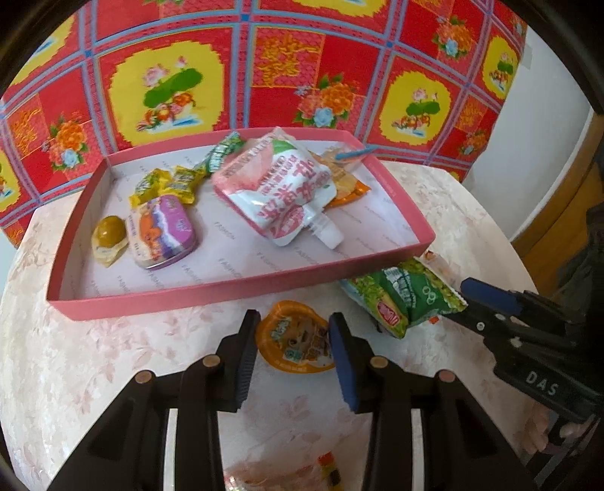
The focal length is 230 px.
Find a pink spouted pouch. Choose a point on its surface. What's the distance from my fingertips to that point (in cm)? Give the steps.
Where the fingertips would meet: pixel (291, 317), depth ≈ 13.1 cm
Pink spouted pouch: pixel (275, 184), depth ≈ 15.0 cm
Ahead = object depth − fingertip depth = 15.0 − 13.1 = 1.9 cm
Right of the fingertips ≈ -1.1 cm
Down from the fingertips ≈ -8.4 cm
Straight-line distance = √(ahead² + right² + down²) = √(1.9² + (-1.1)² + (-8.4)²) = 8.7 cm
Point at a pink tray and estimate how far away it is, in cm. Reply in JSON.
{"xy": [288, 261], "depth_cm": 15.9}
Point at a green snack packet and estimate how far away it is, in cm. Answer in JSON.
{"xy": [231, 144], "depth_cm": 18.4}
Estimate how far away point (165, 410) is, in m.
0.06
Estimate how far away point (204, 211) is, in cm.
17.5
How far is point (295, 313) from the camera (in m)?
0.12
